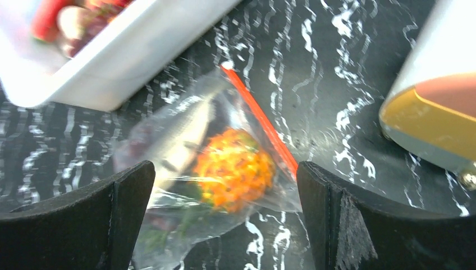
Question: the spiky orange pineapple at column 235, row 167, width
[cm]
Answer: 9.4 centimeters

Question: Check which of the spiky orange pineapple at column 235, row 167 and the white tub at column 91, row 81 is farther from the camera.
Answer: the white tub

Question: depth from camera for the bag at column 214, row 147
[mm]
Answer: 291 millimeters

